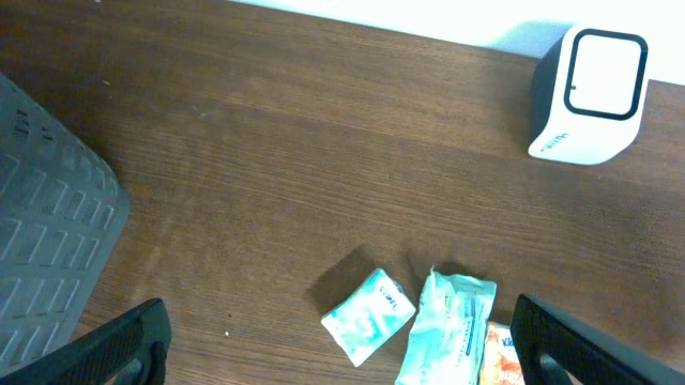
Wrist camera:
- 3D distance between the spot at (344, 144) and the spot at (204, 336): 24.6cm.
- the spot at (450, 193) camera range: 38.7cm.
- lens-to-spot at (204, 336) distance: 33.5cm.
- sensor-to-spot at (344, 144) distance: 40.0cm.
- the spot at (173, 268) distance from lens: 35.3cm.
